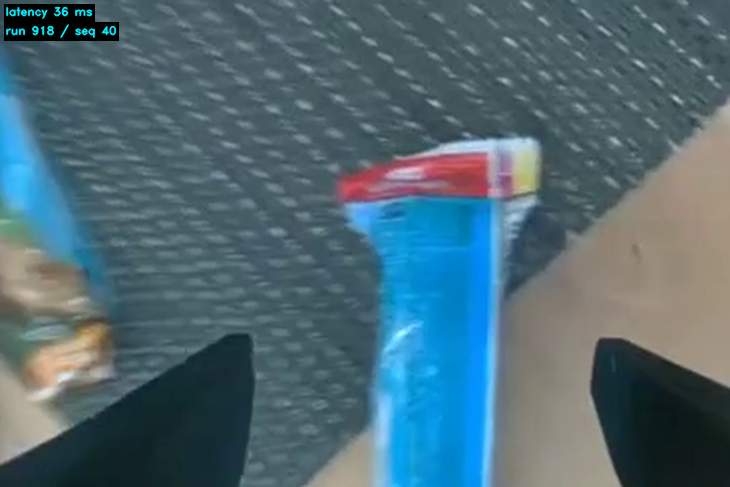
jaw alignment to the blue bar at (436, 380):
0.0 centimetres right; 0.2 centimetres down.
